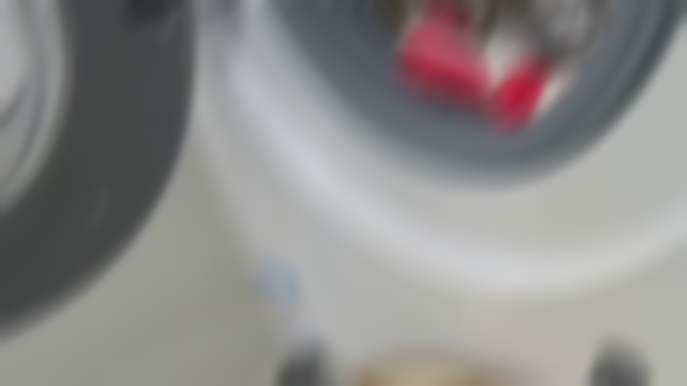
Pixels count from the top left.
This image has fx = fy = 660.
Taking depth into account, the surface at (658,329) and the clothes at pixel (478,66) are 9.4 inches apart.
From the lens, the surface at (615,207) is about 14.7 inches away.
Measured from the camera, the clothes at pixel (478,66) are 20.0 inches away.
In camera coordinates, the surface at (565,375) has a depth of 17.5 inches.
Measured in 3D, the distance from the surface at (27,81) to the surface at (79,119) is 1.7 inches.
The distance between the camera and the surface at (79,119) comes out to 20.4 inches.
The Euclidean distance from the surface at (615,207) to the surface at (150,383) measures 25.5 inches.
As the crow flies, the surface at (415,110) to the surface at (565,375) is 8.9 inches.
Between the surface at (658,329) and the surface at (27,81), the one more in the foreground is the surface at (658,329).
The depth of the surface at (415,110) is 19.9 inches.
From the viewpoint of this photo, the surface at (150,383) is 32.6 inches away.
